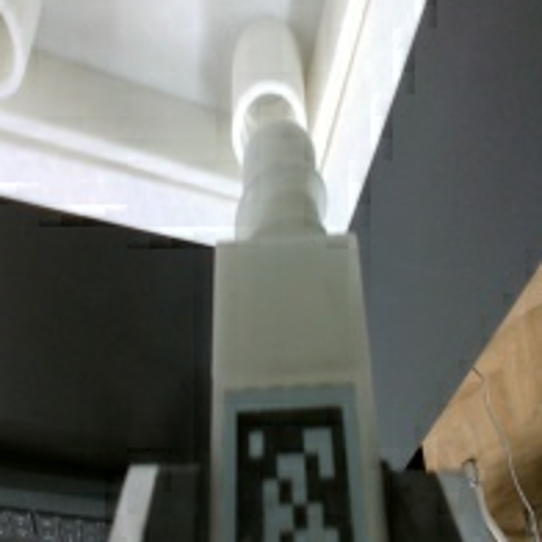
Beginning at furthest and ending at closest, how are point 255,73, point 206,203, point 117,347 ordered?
point 117,347 → point 206,203 → point 255,73

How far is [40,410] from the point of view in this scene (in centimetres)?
33.0

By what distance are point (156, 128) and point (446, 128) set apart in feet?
0.481

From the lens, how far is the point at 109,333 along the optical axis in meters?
0.291

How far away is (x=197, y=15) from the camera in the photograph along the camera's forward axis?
187 millimetres

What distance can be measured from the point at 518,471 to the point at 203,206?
8.301 feet

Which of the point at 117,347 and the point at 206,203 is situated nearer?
the point at 206,203

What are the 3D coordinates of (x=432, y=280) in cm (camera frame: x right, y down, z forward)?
(10.5, 0.4, 28.6)

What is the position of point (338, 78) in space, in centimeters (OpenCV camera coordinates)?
(2.7, -4.3, 17.5)

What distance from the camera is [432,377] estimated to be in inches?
13.41

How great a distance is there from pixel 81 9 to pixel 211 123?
60 millimetres

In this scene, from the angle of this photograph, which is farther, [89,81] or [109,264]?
[109,264]

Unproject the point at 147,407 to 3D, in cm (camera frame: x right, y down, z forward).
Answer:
(-9.5, 6.0, 33.7)

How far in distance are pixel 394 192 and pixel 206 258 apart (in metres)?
0.112

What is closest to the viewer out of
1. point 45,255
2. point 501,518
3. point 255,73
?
point 255,73

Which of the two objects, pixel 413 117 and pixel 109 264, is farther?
pixel 109 264

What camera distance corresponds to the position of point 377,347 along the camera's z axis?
31.7 centimetres

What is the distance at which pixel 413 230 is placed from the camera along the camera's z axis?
0.864 feet

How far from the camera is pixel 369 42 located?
6.62 inches

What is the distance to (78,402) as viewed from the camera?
328mm

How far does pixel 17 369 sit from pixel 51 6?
0.180 m

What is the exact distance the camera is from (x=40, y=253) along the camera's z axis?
0.829ft

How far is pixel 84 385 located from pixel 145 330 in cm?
6.3
